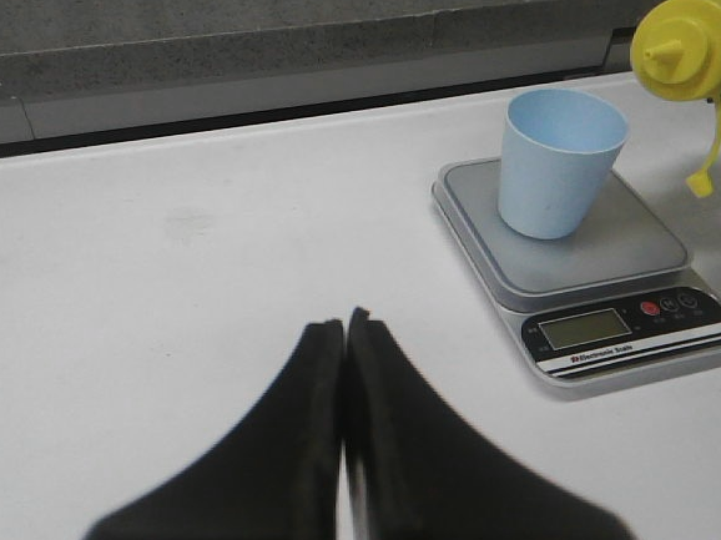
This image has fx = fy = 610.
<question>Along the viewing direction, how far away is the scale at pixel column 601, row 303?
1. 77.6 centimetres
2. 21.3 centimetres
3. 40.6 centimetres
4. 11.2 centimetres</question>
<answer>3.</answer>
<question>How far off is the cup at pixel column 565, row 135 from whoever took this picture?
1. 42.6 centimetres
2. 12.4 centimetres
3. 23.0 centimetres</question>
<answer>1.</answer>
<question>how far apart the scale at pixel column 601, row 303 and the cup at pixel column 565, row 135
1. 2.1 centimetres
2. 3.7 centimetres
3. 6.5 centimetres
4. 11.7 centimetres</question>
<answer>4.</answer>
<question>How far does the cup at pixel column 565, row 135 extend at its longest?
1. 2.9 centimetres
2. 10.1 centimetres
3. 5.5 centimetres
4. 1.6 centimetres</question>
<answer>2.</answer>
